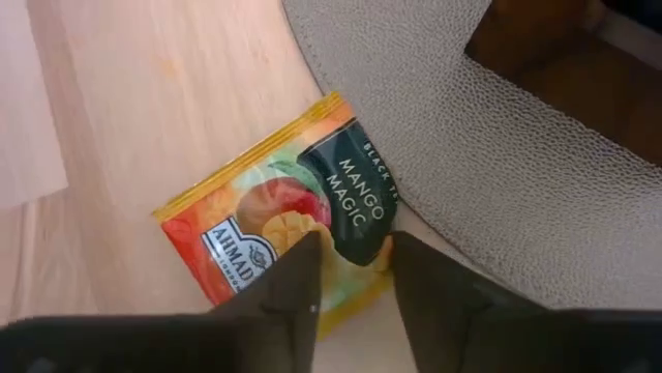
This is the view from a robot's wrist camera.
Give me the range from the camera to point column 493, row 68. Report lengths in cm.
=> Approximately 10.7 cm.
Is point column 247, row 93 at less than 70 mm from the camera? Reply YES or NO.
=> NO.
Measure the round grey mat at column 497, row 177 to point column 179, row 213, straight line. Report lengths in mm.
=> My estimate is 104 mm.
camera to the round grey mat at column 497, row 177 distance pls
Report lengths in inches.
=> Depth: 4.1 in.
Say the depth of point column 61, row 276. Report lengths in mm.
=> Approximately 121 mm.
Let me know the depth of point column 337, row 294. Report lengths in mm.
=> I'd say 106 mm.
